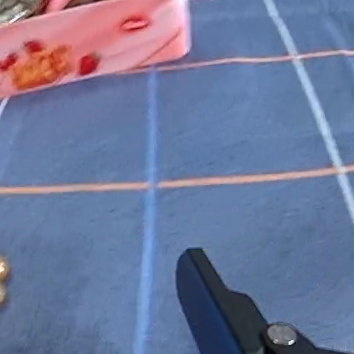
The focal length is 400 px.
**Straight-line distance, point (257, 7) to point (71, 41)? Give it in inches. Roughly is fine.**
They're about 6in apart.

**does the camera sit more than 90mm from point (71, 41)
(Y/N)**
Y.

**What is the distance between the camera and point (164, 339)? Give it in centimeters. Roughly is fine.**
The depth is 14cm.

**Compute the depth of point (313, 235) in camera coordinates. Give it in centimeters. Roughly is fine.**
That's 16cm.

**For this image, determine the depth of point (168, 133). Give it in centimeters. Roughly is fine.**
Its depth is about 20cm.

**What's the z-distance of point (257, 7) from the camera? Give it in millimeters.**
Its depth is about 276mm.

